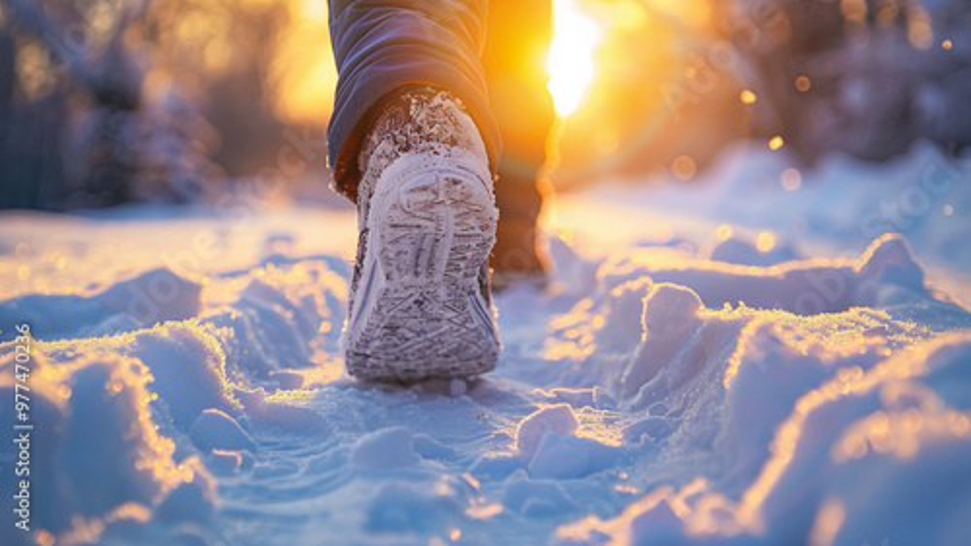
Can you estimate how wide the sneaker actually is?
9.4 cm
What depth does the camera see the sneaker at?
71.4 cm
